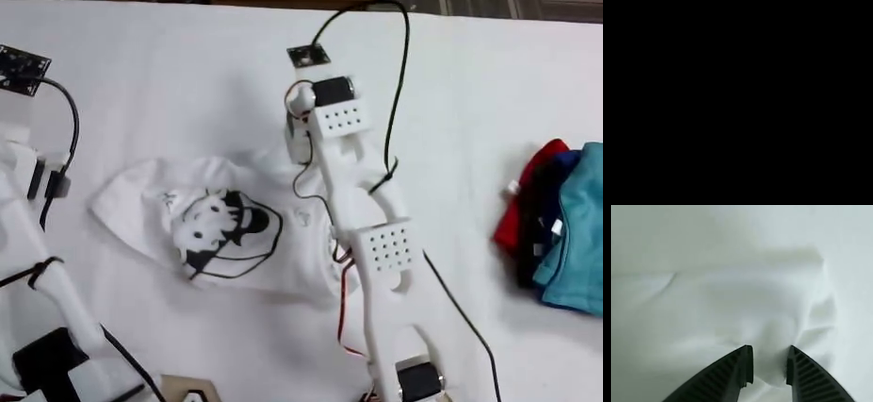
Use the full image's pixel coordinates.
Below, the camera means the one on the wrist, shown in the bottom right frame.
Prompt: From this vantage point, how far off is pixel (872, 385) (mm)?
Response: It's about 140 millimetres away.

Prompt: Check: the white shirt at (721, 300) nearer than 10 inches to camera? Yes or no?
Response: yes

